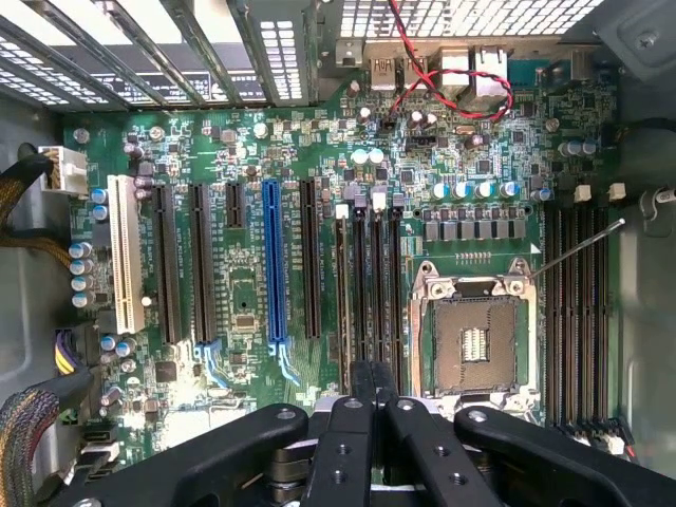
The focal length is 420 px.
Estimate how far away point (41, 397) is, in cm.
16.9
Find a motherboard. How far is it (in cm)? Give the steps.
Location: (261, 248)
Opposite edges: (73, 284), (586, 236)
Span in pixels = √((586 - 73)² + (284 - 236)²) = 515 px
Physical span ≈ 29.6 cm
Distance from the camera = focal length × physical span / span in pixels = 420 × 29.6 / 515 = 24.1 cm
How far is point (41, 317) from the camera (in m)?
0.220
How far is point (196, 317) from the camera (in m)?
0.234
